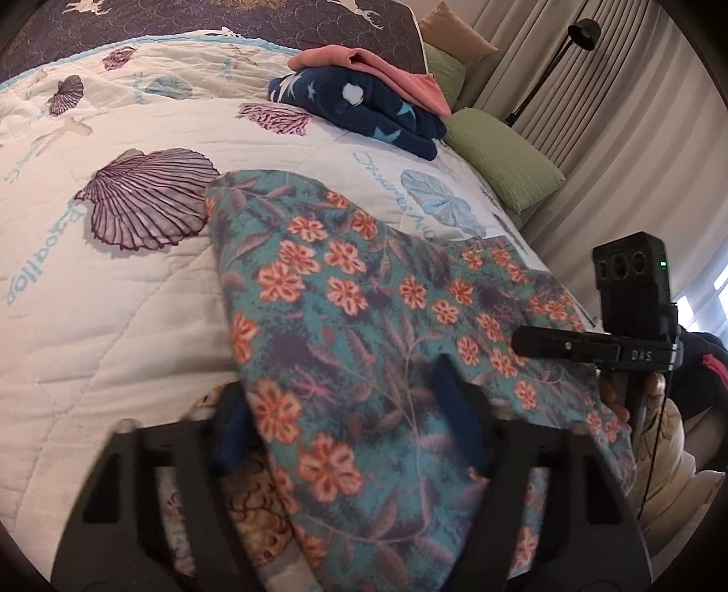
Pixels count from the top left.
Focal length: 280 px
Which of the two, the surface at 363,500 or the surface at 524,79, is further from the camera?
the surface at 524,79
What depth does the camera see the surface at 376,66 at?
24.6 cm
Distance of the surface at 173,157 from the lens?
15.6 cm
I'd like to know how much farther the surface at 549,131 is than the surface at 294,186 from where the camera is.
68.4 cm
What's the distance to the surface at 525,142 from the camera position?
82.6 cm
